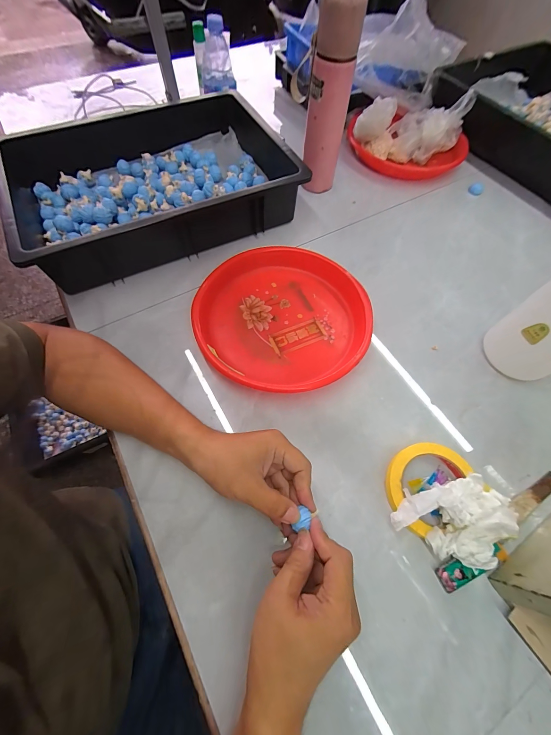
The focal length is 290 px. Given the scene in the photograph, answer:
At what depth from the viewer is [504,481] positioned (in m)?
0.351

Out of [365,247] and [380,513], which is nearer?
[380,513]

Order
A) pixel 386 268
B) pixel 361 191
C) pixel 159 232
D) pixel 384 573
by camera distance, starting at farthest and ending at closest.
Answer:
pixel 361 191 > pixel 386 268 > pixel 159 232 > pixel 384 573

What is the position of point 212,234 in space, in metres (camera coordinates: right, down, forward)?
(-0.107, -0.224, 0.485)

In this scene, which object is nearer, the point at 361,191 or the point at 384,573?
the point at 384,573

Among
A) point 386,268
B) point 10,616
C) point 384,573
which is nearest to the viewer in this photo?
point 10,616

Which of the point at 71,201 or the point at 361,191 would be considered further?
the point at 361,191

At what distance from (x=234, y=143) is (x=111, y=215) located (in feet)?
1.078

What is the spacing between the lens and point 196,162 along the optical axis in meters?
0.573

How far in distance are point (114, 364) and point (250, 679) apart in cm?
31.9

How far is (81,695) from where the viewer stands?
0.921 feet

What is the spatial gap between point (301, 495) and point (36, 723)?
285 mm

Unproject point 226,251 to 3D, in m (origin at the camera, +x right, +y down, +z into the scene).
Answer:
(-0.089, -0.208, 0.518)

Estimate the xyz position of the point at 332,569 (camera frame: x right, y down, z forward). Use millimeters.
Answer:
(48, 169, 241)

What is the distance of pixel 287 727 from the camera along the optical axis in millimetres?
208

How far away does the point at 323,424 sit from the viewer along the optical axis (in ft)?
1.251

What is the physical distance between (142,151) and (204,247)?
0.867 feet

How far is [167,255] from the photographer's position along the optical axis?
18.68 inches

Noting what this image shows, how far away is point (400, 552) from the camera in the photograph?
0.317 m

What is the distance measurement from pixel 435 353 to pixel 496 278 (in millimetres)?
195

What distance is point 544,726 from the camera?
0.848ft

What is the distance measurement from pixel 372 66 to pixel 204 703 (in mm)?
1020

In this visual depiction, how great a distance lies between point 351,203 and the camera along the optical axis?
57.3 centimetres
